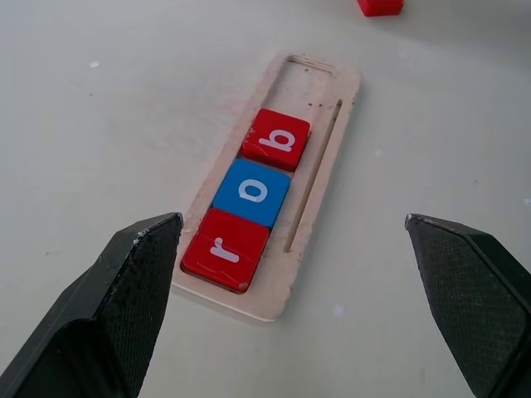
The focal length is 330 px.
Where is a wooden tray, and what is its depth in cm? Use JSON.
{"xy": [307, 89], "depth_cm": 21.4}
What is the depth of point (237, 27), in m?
0.24
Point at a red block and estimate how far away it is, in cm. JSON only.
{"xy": [275, 140], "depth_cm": 18.1}
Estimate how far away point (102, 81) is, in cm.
20.7
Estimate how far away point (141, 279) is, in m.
0.07
